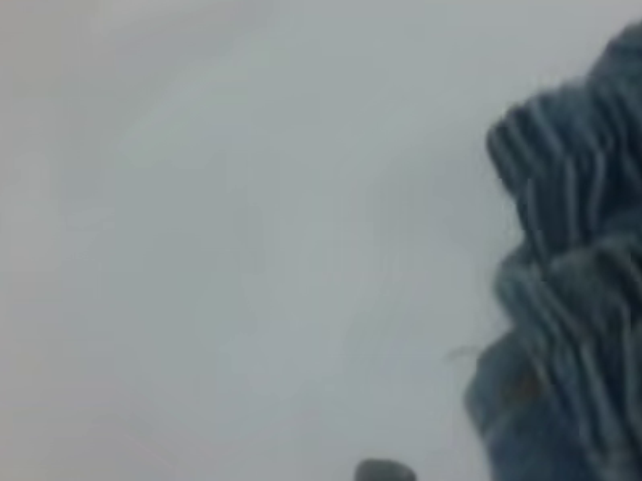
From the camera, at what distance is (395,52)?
31.7 cm

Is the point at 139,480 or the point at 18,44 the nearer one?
the point at 139,480

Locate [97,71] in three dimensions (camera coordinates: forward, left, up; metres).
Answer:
(0.399, 0.091, 0.069)

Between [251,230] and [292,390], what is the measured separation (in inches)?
2.31

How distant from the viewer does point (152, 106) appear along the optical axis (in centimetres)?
37.3

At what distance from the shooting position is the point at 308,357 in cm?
29.5

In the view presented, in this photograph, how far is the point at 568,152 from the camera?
0.261 m

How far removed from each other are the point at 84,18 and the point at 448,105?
190mm

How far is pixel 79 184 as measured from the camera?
0.382m

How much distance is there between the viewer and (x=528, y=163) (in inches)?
10.57

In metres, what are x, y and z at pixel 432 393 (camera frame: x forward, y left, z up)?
(0.269, -0.031, -0.042)

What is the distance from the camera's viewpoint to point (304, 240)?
311 mm

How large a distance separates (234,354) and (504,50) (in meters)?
0.125

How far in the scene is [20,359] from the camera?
1.201 ft

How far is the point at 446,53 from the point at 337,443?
124mm

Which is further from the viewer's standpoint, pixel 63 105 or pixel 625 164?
pixel 63 105

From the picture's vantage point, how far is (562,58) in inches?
11.14

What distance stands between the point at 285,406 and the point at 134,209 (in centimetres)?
10.7

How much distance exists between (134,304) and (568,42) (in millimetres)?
168

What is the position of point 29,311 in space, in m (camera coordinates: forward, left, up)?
(0.372, 0.111, -0.027)
